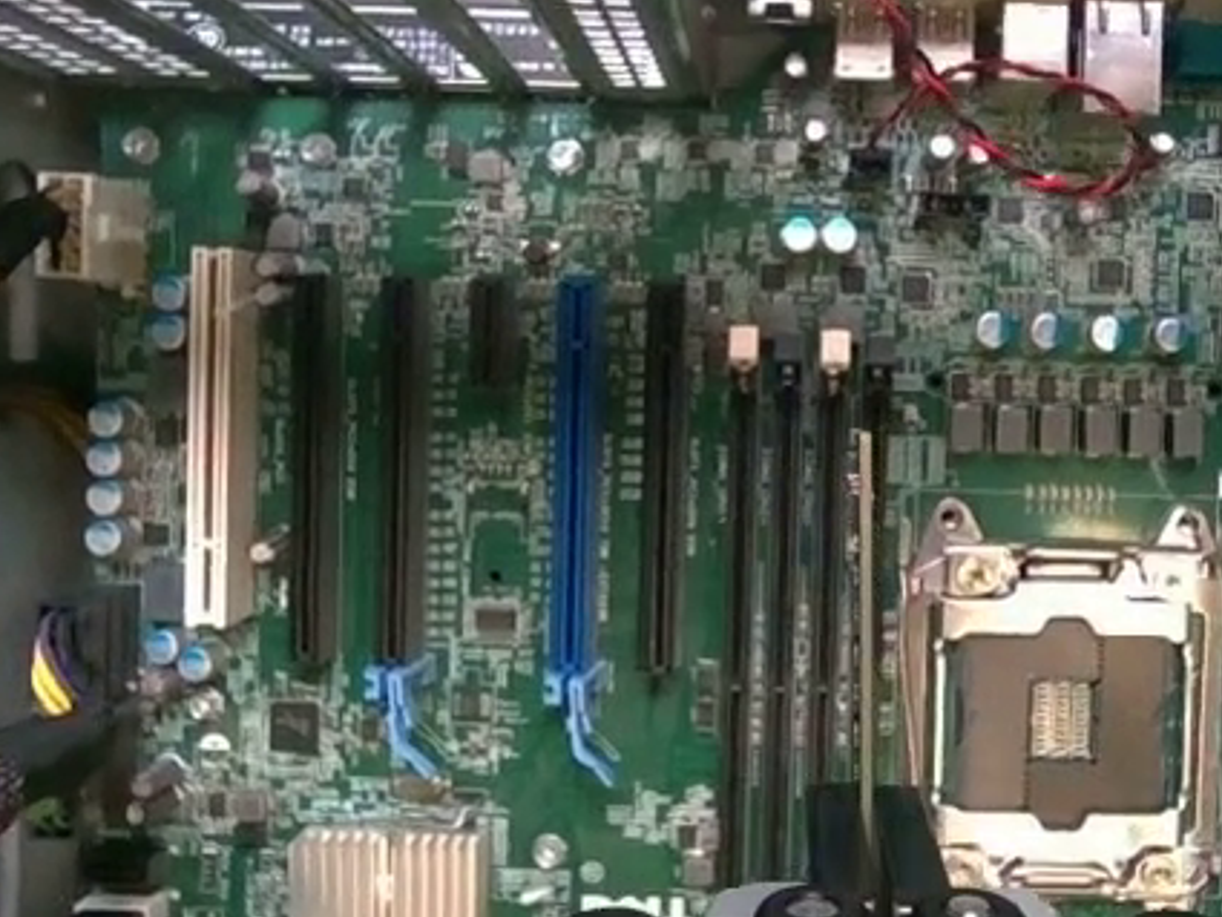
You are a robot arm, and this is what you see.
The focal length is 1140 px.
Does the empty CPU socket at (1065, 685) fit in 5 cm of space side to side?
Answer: no
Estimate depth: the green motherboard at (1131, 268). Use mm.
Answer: Looks like 269 mm.
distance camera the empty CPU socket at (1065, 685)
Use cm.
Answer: Around 26.9 cm.
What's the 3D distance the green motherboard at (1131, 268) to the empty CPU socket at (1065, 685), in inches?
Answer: Roughly 4.0 in.
